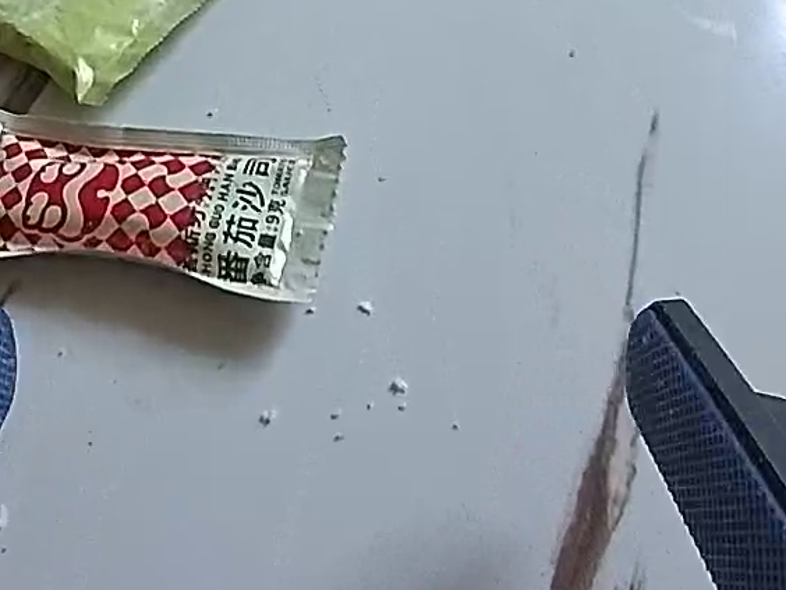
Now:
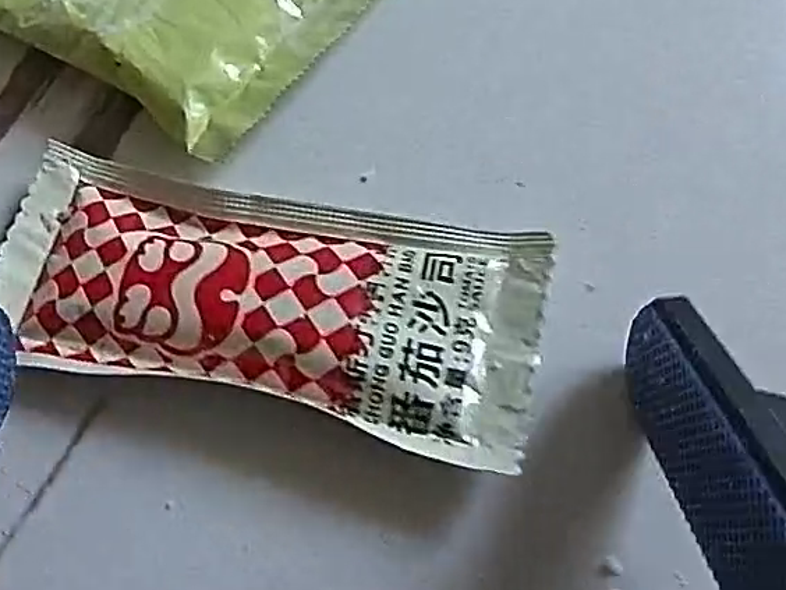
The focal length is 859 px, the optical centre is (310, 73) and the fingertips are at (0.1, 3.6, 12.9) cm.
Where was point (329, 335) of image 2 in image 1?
[173, 214]
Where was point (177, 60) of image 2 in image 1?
[71, 38]
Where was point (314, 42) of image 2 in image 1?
[172, 18]
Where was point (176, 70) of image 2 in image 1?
[70, 45]
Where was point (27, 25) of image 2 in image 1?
out of view
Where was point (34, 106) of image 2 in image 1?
out of view
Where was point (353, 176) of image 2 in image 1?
[201, 112]
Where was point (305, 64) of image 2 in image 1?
[165, 34]
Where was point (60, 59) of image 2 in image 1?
out of view
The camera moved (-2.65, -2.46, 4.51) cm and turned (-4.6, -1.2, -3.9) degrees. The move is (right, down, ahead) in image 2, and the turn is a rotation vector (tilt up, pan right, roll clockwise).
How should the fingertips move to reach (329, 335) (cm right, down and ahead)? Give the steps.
In image 1: (173, 214)
Lens distortion: small
Corrected for the turn = (173, 214) rotated by (4.6, 1.2, 3.9) degrees = (186, 135)
Disparity in y = 135 - 335 = -200 px
Pixels from centre = 135 - 73 = 62 px
Depth = (focal length × move down - pixels from centre × move ahead) / disparity = (859 × (-2.46) - 62 × 4.51) / (-200) = (-2113.14 - 279.62) / (-200) = -2392.76 / (-200) = 12.0 cm
Right of the camera ≈ 0.3 cm
Down from the camera ≈ 3.8 cm
From the fingertips = (right, down, depth) - fingertips = (0.3, 3.8, 12.0) - (0.1, 3.6, 12.9) = (0.2, 0.2, -0.9) cm
If I closed now, would that point be between the fingertips? yes
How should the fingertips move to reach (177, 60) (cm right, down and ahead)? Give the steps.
In image 1: (71, 38)
Lens distortion: small
Corrected for the turn = (71, 38) rotated by (4.6, 1.2, 3.9) degrees = (94, -47)
Disparity in y = -47 - 60 = -107 px
Pixels from centre = -47 - 73 = -120 px
Depth = (focal length × move down - pixels from centre × move ahead) / disparity = (859 × (-2.46) - (-120) × 4.51) / (-107) = (-2113.14 - (-541.2)) / (-107) = -1571.94 / (-107) = 14.7 cm
Right of the camera = (x - centre x) × depth / focal length = (177 - 310) × 14.7 / 859 = -2.3 cm
Down from the camera = (y - centre y) × depth / focal length = (60 - 73) × 14.7 / 859 = -0.2 cm
From the fingertips = (right, down, depth) - fingertips = (-2.3, -0.2, 14.7) - (0.1, 3.6, 12.9) = (-2.4, -3.8, 1.8) cm
If I closed now, would that point be between the fingertips? no
